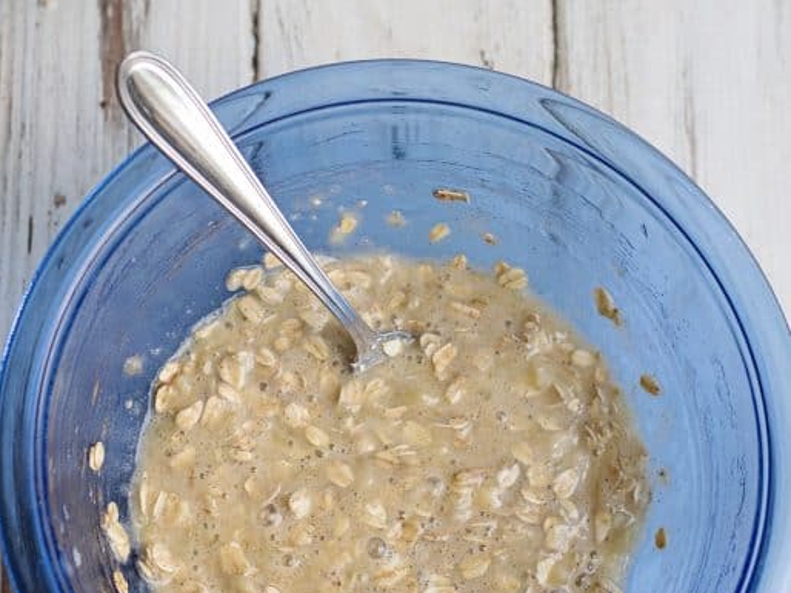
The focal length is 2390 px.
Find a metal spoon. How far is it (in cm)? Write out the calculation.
Location: (231, 182)
Endpoints: (126, 59), (382, 358)
Size in the image = √((382 - 126)² + (358 - 59)²) = 394 px
Real size ≈ 10.4 cm
Depth = focal length × real size / size in the image = 2390 × 10.4 / 394 = 63.1 cm
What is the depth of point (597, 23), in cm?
75.1
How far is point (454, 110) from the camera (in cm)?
69.1
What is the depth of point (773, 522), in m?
0.664
